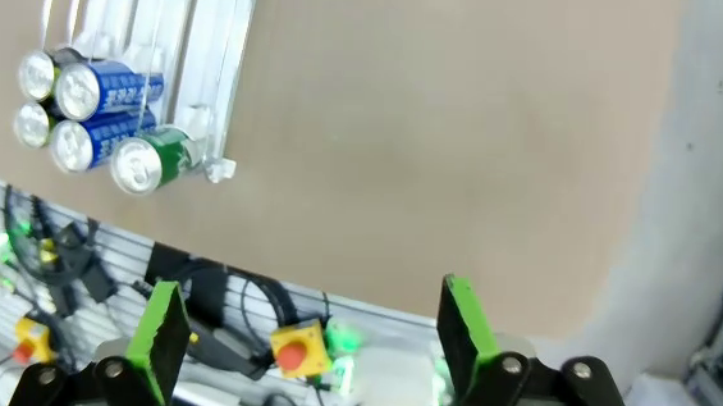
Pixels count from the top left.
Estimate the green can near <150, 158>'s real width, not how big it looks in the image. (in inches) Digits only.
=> 1.9
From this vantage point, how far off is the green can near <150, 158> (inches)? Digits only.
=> 14.8
